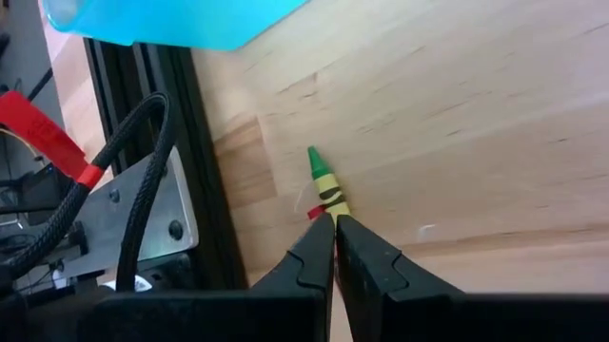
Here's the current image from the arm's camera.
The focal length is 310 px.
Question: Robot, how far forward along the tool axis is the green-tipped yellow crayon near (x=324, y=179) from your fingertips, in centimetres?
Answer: 1.8 centimetres or so.

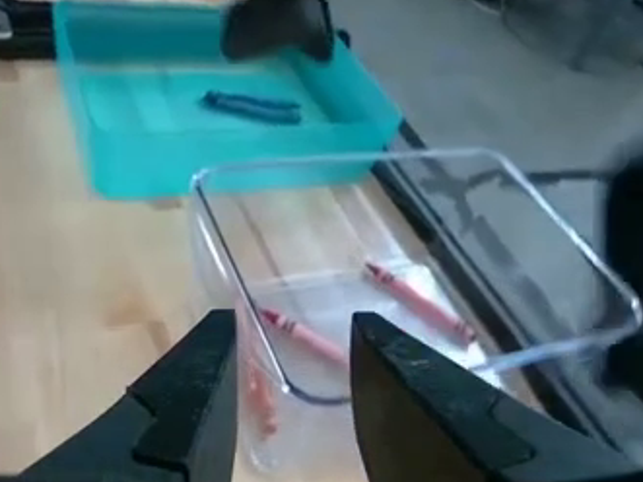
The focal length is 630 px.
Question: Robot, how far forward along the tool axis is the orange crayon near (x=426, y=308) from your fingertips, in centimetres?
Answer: 30.9 centimetres or so.

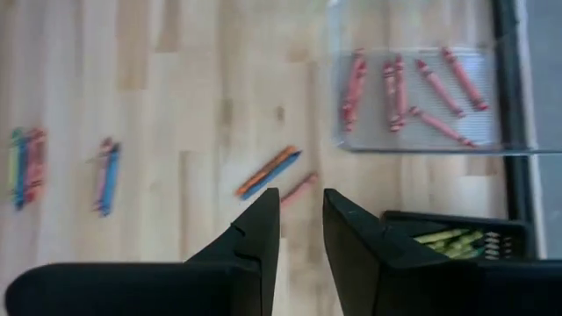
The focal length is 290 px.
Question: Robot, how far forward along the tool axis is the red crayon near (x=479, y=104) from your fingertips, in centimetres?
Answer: 25.3 centimetres or so.

